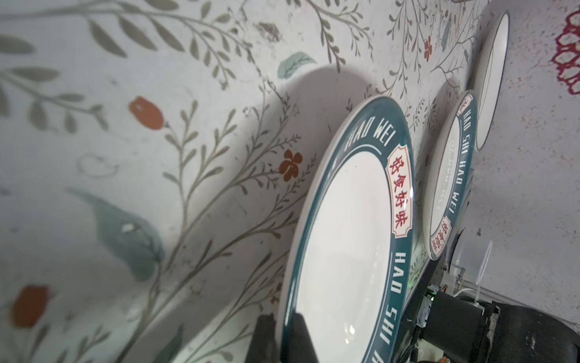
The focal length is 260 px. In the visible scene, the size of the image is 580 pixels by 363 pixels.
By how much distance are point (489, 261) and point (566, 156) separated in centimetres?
26.2

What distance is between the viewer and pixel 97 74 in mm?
59

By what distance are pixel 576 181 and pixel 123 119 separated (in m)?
0.65

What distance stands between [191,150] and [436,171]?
10.17 inches

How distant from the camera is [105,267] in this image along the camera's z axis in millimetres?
68

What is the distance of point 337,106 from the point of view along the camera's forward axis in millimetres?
136

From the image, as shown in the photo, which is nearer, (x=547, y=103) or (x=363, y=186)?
(x=363, y=186)

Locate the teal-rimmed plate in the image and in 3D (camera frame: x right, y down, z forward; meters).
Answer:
(345,255), at (0.033, 0.042, 0.162)

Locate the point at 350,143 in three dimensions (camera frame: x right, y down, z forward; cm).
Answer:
(2.8, -1.7, 12.4)

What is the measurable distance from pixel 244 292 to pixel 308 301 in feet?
0.14

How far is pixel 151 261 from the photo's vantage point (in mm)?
78

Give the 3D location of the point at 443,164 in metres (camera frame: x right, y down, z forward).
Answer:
(0.174, -0.018, 0.305)

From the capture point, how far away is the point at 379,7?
0.15 m

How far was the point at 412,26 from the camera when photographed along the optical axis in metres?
0.19

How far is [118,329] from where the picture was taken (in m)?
0.07

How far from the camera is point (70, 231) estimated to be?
0.200 ft

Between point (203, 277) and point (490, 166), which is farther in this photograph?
point (490, 166)

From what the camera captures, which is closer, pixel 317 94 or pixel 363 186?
pixel 317 94
